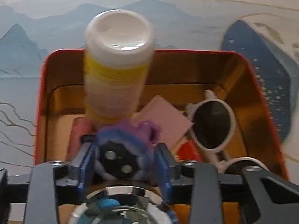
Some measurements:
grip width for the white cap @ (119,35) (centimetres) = 4.3
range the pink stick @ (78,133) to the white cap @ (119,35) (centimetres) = 9.6
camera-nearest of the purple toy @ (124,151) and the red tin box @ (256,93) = purple toy
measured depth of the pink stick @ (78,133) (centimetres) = 22.9
